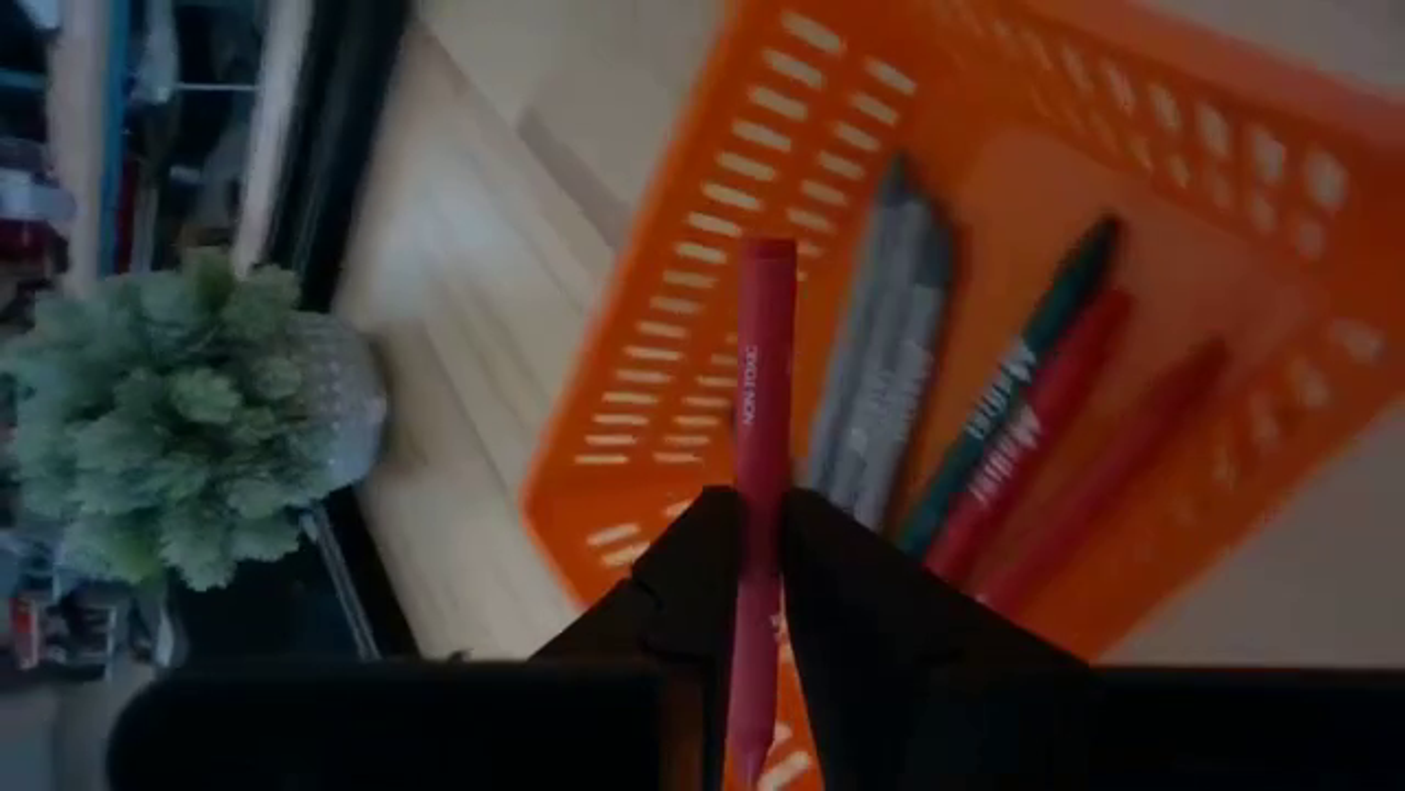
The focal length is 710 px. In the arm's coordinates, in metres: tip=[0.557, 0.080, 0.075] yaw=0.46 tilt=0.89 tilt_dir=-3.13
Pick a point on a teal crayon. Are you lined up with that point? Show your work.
Teal crayon: pixel (1076, 286)
Going straight down, the gripper lands at: (978, 487)
Gap right in the image ≈ 0.019 m
Gap up in the image ≈ 0.041 m
Image right, in the arm's axes = (cos(yaw), sin(yaw)) = (cos(0.46), sin(0.46)) = (0.896, 0.444)
Image up, in the arm's axes = (-sin(yaw), cos(yaw)) = (-0.444, 0.896)
Move = gap right × image right + gap up × image up = 0.019 × (0.896, 0.444) + 0.041 × (-0.444, 0.896) = (-0.001, 0.045) m
Target = tip + move = (0.557, 0.080) + (-0.001, 0.045) = (0.556, 0.125) m
Length of the move = √((-0.001)² + 0.045²) = 0.045 m
Lined up (within 0.02 m)? 0.045 ≥ 0.02, so no
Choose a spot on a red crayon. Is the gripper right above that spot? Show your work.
Red crayon: pixel (1061, 387)
Going straight down, the gripper lands at: (978, 487)
Gap right in the image ≈ 0.016 m
Gap up in the image ≈ 0.021 m
Image right, in the arm's axes = (cos(yaw), sin(yaw)) = (cos(0.46), sin(0.46)) = (0.896, 0.444)
Image up, in the arm's axes = (-sin(yaw), cos(yaw)) = (-0.444, 0.896)
Move = gap right × image right + gap up × image up = 0.016 × (0.896, 0.444) + 0.021 × (-0.444, 0.896) = (0.005, 0.026) m
Target = tip + move = (0.557, 0.080) + (0.005, 0.026) = (0.562, 0.106) m
Length of the move = √(0.005² + 0.026²) = 0.026 m
Lined up (within 0.02 m)? 0.026 ≥ 0.02, so no
